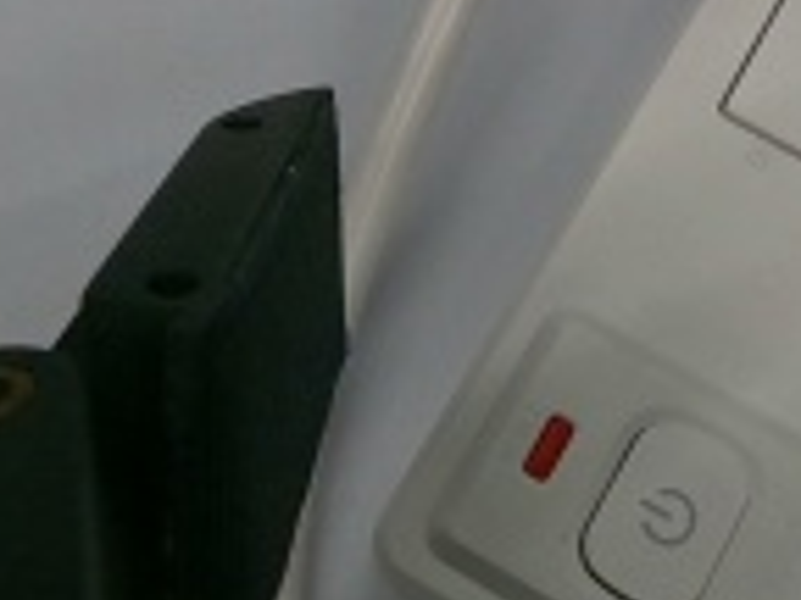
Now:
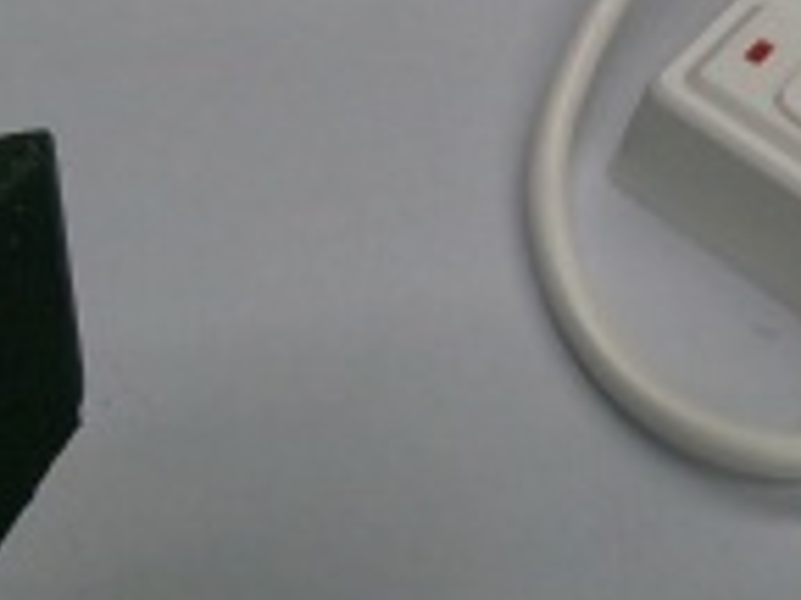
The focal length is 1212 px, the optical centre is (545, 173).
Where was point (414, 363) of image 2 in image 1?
out of view
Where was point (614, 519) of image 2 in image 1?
out of view
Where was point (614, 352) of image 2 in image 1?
out of view
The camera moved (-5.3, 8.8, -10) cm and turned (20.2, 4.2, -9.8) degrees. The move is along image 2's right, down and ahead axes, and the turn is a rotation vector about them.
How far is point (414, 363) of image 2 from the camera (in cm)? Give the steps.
In image 1: out of view, so can't triangulate
Depth by eye ≈ 18.6 cm
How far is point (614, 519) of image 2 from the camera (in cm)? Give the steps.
In image 1: out of view, so can't triangulate
Depth by eye ≈ 17.7 cm
